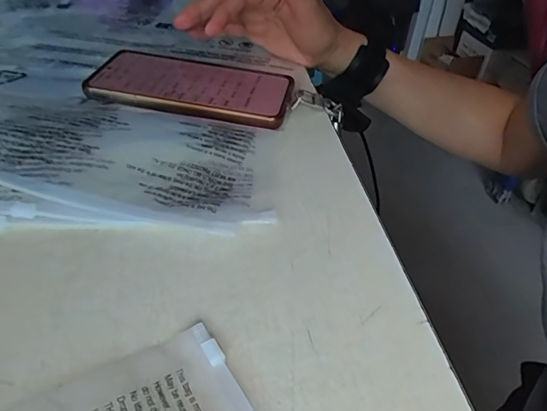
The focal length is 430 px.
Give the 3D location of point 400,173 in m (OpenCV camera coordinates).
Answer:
(0.143, -0.036, 0.490)

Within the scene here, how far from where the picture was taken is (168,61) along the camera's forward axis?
1.263 feet

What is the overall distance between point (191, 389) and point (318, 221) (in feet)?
0.405

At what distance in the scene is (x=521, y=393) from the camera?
383 millimetres

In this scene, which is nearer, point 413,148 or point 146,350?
point 146,350

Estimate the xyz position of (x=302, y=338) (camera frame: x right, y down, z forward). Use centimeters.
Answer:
(1.4, 6.2, 20.4)

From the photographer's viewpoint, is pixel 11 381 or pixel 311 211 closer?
pixel 11 381

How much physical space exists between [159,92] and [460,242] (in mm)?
398

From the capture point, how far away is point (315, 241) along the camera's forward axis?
0.250 m

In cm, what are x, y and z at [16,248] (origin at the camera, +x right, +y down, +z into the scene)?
(-14.0, 2.3, 23.7)

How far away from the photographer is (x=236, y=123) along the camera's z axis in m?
0.319

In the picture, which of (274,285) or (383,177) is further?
(383,177)

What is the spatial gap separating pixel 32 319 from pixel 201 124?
0.539 feet

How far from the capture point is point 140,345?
0.650 feet

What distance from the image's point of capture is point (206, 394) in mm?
178

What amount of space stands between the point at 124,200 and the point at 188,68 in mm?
170

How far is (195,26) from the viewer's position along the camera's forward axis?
392mm

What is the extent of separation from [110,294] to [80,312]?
1.5cm

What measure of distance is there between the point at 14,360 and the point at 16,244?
0.240 feet

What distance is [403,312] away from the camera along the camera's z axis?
0.715 feet

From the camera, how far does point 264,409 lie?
0.588 feet

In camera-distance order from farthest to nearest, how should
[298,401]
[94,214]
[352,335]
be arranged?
[94,214] > [352,335] > [298,401]

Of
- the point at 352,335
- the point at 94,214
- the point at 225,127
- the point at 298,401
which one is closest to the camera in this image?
the point at 298,401
